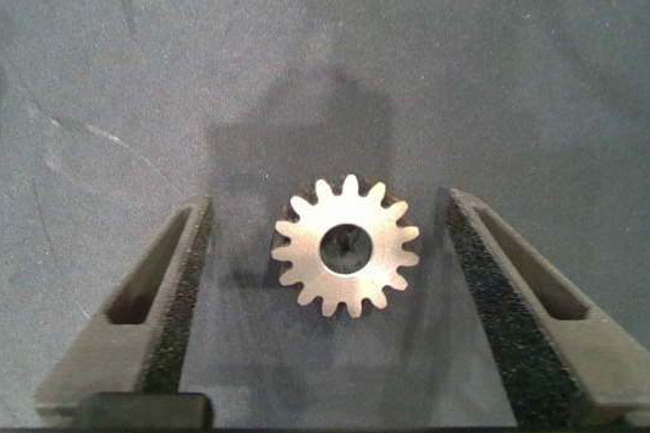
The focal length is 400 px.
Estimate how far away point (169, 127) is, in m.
0.132
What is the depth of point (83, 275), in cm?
14.4
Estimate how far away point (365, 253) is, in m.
0.118
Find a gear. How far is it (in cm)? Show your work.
Position in the image: (345, 252)
Endpoints: (345, 179), (345, 303)
Size in the image = 303 - 179 = 124 px
Actual size ≈ 3.6 cm
Depth = focal length × actual size / size in the image = 400 × 3.6 / 124 = 11.6 cm
